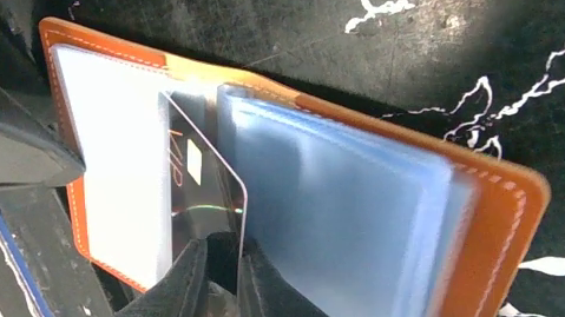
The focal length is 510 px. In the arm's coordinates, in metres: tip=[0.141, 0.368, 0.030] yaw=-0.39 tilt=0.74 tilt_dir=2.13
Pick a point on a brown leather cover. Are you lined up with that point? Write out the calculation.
Brown leather cover: at (511, 202)
Where the gripper would land if it went straight down: (228, 242)
Gap right in the image ≈ 0.067 m
Gap up in the image ≈ 0.032 m
Image right, in the arm's axes = (cos(yaw), sin(yaw)) = (cos(-0.39), sin(-0.39)) = (0.925, -0.380)
Image up, in the arm's axes = (-sin(yaw), cos(yaw)) = (0.380, 0.925)
Move = gap right × image right + gap up × image up = 0.067 × (0.925, -0.380) + 0.032 × (0.380, 0.925) = (0.074, 0.004) m
New position = tip + move = (0.141, 0.368) + (0.074, 0.004) = (0.215, 0.372) m
Length of the move = √(0.074² + 0.004²) = 0.074 m
Lined up (within 0.02 m)? 0.074 ≥ 0.02, so no
